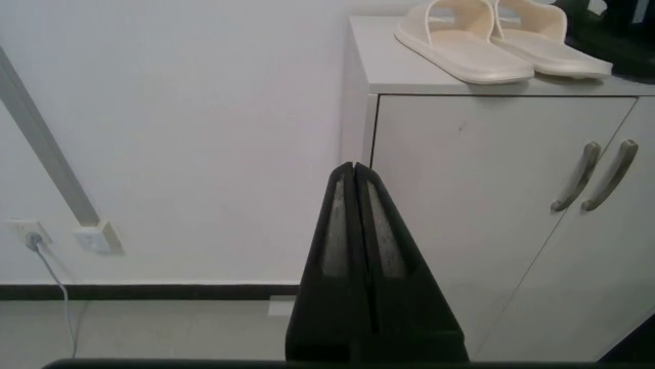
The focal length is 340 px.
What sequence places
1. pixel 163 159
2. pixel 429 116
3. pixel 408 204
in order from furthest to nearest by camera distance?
pixel 163 159, pixel 408 204, pixel 429 116

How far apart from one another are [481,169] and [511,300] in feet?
0.782

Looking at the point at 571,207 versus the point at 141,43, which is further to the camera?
the point at 141,43

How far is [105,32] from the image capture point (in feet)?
1.387

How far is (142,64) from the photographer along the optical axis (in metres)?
0.448

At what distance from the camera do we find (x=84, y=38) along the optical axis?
1.399 feet

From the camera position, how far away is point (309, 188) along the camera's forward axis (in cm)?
57.7

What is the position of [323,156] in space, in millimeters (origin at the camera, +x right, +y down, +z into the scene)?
(-3, -51, 540)

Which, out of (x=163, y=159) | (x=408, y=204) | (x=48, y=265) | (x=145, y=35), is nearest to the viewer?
(x=408, y=204)

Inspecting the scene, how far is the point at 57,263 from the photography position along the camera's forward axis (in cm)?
68.3

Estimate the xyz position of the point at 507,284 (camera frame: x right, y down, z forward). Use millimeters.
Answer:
(222, 118, 405)

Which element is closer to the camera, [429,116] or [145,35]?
[429,116]

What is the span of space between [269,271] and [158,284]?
0.250 metres

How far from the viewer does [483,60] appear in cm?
24.5

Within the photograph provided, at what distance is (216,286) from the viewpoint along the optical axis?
0.730 meters

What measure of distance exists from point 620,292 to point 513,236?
0.217 meters

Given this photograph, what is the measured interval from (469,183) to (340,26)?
0.266 m

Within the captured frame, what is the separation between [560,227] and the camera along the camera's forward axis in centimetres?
34.4

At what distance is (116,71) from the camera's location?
1.482 ft

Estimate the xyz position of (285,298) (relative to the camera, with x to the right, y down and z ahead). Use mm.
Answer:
(-93, 253, 764)

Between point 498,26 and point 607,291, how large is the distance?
37.1 cm

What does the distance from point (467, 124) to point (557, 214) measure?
0.528ft
